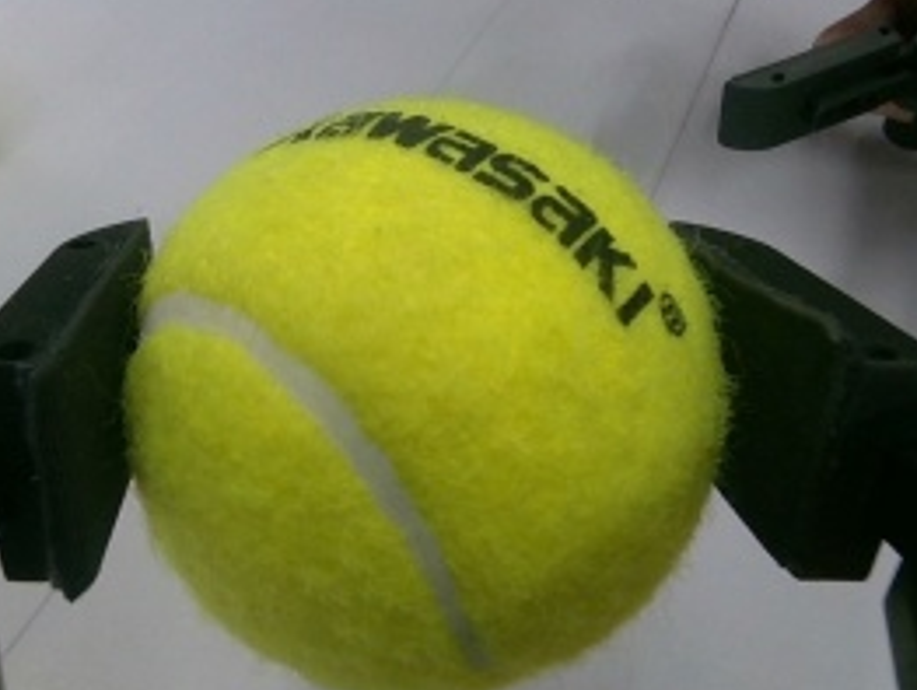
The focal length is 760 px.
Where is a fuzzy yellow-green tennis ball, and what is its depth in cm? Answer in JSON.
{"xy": [421, 394], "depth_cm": 5.5}
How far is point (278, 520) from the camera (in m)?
0.061
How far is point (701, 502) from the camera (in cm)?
7.2
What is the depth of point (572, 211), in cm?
6.0
